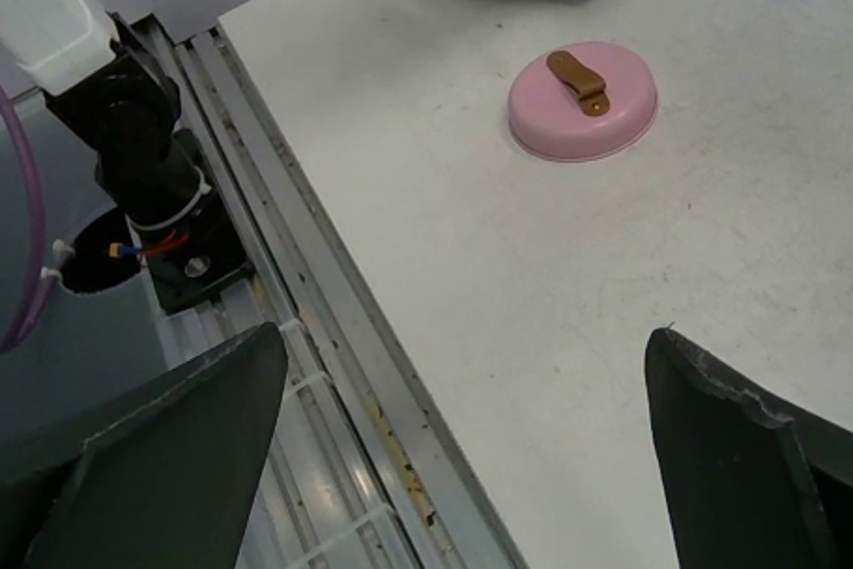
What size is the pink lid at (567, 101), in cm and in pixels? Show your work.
True span ≈ 10.6 cm
Opposite edges: (509, 101), (657, 101)
Span in the image = 657 - 509 = 148 px
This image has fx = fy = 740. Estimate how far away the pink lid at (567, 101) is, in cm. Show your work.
Depth = focal length × true span / span in the image = 740 × 10.6 / 148 = 53.0 cm
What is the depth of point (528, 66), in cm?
55.7
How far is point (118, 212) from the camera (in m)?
0.60
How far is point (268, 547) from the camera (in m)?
0.40
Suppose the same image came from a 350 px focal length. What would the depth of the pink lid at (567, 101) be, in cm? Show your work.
Depth = focal length × true span / span in the image = 350 × 10.6 / 148 = 25.1 cm
